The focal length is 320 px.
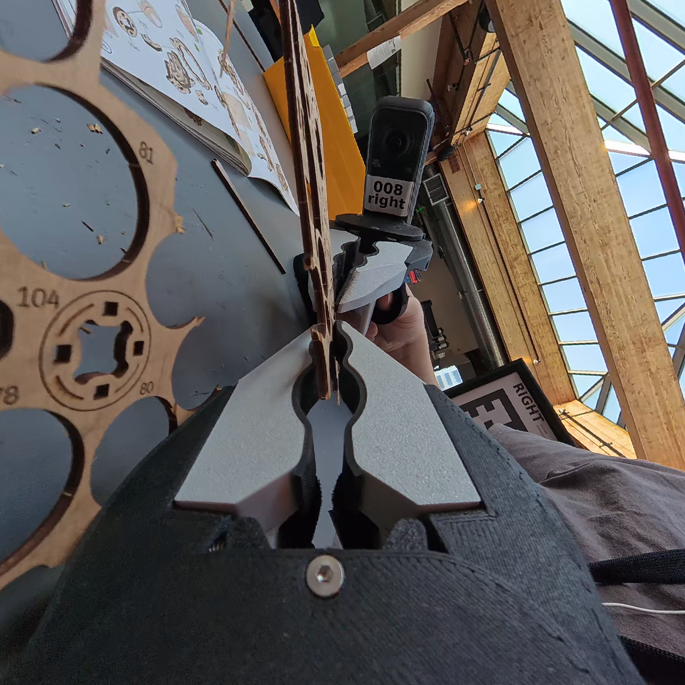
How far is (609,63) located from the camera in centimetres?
450.9

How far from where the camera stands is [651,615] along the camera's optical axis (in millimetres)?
157

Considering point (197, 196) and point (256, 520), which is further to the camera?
point (197, 196)

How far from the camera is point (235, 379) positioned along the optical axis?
0.516 ft

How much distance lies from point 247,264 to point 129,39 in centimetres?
12.3

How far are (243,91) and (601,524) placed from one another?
1.609ft

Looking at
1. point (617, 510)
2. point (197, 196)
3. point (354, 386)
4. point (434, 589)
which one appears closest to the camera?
point (434, 589)

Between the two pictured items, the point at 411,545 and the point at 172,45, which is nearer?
the point at 411,545

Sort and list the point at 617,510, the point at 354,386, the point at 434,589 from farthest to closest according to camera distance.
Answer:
the point at 617,510 > the point at 354,386 > the point at 434,589

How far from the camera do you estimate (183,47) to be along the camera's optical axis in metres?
0.210

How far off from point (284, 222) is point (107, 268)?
260 millimetres

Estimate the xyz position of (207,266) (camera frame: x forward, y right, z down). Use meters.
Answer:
(0.171, -0.074, -0.040)

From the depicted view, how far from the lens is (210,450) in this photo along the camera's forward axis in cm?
7.4

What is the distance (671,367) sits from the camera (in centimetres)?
371.5

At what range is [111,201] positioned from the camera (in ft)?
0.404

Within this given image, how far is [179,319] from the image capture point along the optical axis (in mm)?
134

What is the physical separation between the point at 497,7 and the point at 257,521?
552.2 centimetres

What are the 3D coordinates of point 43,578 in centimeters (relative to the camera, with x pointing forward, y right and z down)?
(6.4, -6.4, 5.1)

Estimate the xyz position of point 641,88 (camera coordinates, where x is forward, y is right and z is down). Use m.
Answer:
(3.486, 3.045, -2.597)

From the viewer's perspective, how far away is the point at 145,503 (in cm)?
6.2

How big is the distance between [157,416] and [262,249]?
0.182 metres

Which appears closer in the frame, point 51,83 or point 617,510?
point 51,83

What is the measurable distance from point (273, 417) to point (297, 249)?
0.301 meters
